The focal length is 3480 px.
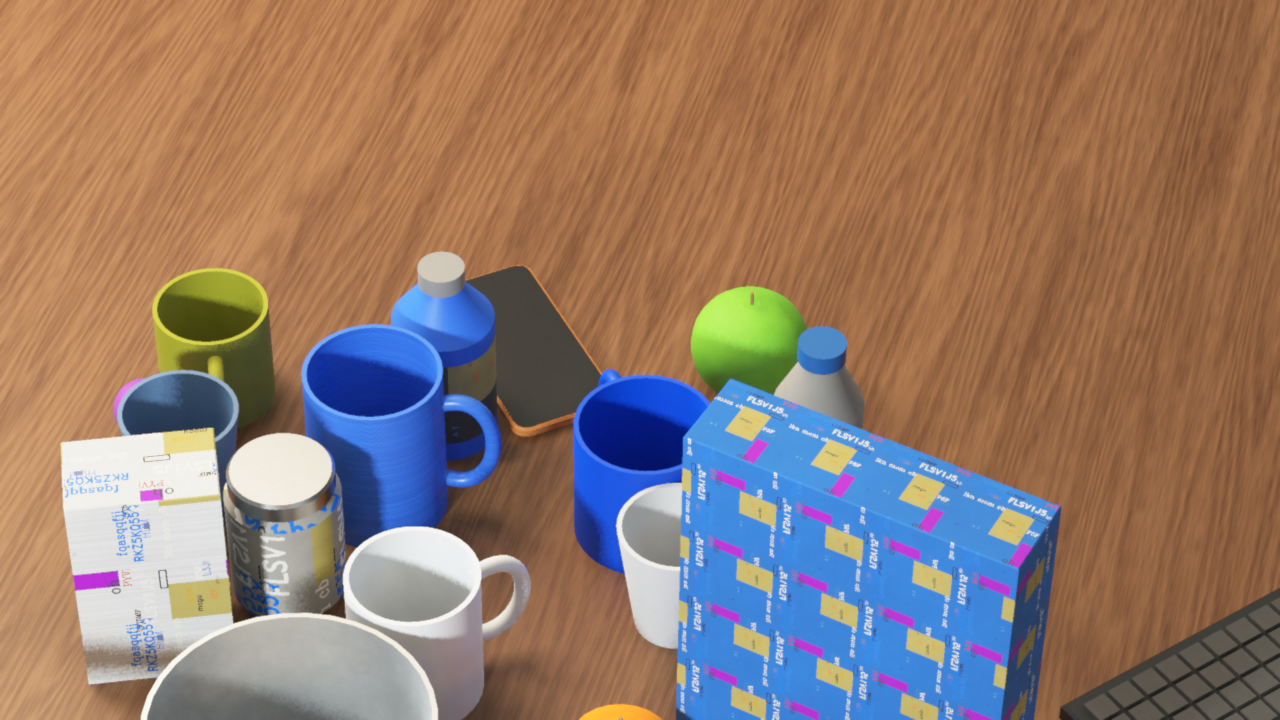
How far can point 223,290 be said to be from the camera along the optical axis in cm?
231.4

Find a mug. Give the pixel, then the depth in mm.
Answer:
(392,448), 2166 mm

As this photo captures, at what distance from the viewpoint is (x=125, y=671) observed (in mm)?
2133

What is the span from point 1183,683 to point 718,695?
0.30 metres

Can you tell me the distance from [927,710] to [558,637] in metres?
0.31

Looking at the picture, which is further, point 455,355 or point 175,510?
point 455,355

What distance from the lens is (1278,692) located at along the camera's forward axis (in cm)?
211.9

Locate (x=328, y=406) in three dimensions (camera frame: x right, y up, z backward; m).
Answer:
(-0.200, -0.030, -2.235)

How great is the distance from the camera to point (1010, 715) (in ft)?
6.34

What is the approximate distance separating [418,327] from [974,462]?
378 mm

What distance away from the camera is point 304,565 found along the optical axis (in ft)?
7.02

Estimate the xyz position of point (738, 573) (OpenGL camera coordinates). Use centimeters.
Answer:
(5.5, -12.0, -195.3)

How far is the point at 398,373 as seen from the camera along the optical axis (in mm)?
2233

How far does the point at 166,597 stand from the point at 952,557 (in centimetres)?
51.3

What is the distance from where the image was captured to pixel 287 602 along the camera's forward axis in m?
2.16

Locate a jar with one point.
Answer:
(285, 526)

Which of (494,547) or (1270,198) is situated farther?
(1270,198)

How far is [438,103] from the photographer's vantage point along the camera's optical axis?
2561 millimetres

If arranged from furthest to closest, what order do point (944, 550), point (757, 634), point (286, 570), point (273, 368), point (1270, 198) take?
1. point (1270, 198)
2. point (273, 368)
3. point (286, 570)
4. point (757, 634)
5. point (944, 550)
